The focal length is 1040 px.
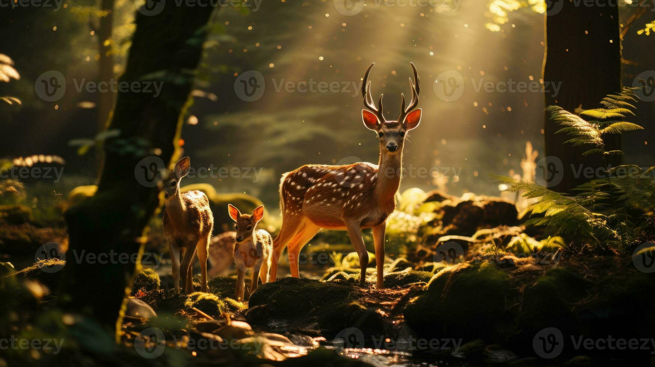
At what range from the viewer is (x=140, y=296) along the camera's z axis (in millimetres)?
14531

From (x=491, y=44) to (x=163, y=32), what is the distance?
202 feet

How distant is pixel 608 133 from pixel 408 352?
7.61m

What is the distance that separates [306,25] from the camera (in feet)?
183

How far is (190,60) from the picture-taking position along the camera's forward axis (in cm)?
822

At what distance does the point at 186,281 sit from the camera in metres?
14.3

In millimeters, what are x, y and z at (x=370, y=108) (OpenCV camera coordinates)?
(640, -1110, 15492)

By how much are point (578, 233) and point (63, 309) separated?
10.7 m

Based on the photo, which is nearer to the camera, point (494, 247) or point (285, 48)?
point (494, 247)

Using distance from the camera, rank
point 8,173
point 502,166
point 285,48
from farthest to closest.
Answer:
point 502,166 > point 285,48 > point 8,173

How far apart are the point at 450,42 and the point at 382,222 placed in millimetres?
49155

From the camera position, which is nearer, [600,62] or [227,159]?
[600,62]

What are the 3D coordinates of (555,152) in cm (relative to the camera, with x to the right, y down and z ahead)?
(414, -56, 1894)

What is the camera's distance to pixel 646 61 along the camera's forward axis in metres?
45.0

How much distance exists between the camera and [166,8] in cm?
844

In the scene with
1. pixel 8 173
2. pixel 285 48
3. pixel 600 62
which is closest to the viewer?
pixel 600 62

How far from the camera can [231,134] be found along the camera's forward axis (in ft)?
184

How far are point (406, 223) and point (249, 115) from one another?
31725mm

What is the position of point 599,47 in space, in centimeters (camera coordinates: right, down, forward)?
(477, -239, 1833)

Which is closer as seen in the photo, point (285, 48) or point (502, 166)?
point (285, 48)

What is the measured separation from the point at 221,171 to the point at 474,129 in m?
21.8

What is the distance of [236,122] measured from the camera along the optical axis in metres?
55.9

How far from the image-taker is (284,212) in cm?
1741
